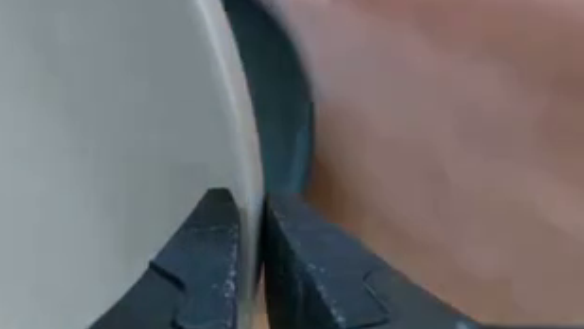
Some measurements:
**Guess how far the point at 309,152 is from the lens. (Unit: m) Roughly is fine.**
That's 0.30 meters.

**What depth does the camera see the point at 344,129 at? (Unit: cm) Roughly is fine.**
About 31 centimeters.

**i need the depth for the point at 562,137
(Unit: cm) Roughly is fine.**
Looks like 27 centimeters.

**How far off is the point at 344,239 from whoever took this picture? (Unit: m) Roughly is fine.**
The camera is 0.09 meters from the point at 344,239.

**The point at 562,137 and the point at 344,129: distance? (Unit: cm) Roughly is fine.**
Best guess: 9 centimeters.

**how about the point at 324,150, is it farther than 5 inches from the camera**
Yep.

